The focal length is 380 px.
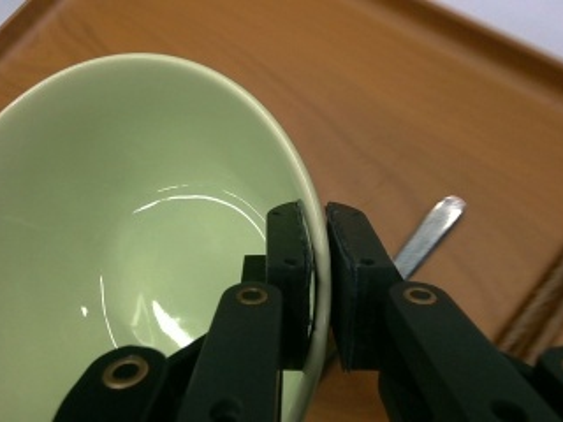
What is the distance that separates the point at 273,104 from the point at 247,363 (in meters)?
0.153

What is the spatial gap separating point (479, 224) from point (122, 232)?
138 millimetres

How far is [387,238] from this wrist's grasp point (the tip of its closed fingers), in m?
0.054

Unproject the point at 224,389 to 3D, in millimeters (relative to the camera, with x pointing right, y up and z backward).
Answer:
(-7, -23, -48)

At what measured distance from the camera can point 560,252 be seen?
5.44 inches

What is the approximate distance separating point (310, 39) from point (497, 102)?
0.092 metres

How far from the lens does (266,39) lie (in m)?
0.200

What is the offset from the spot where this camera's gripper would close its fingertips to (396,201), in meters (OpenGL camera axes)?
(0.039, 0.010, -0.046)

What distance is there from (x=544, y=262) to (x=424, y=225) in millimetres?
43

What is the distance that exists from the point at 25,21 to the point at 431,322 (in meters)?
0.300

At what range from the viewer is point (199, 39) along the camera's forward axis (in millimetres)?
211

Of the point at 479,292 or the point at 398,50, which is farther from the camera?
the point at 398,50

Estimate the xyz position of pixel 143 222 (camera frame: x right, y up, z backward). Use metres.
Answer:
(-0.054, -0.004, -0.150)

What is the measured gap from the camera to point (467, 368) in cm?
5.1

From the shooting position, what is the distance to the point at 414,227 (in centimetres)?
15.3

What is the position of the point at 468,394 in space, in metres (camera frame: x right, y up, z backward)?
(0.023, -0.023, -0.047)

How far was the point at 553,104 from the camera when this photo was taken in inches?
6.04

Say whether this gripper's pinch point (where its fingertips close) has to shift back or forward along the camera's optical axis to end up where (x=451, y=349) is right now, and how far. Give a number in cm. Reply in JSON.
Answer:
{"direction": "back", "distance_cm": 5.8}

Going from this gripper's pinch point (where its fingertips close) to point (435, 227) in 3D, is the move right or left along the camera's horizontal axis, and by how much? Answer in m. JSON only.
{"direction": "right", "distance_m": 0.052}

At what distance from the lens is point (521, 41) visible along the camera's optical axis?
16.8cm

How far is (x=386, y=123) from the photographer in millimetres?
169

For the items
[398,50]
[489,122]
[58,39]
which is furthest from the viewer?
[58,39]

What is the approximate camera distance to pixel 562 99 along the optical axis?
0.152m

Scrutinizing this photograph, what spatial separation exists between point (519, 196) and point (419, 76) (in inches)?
2.64

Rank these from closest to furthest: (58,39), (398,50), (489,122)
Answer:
(489,122), (398,50), (58,39)

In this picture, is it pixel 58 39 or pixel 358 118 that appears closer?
pixel 358 118
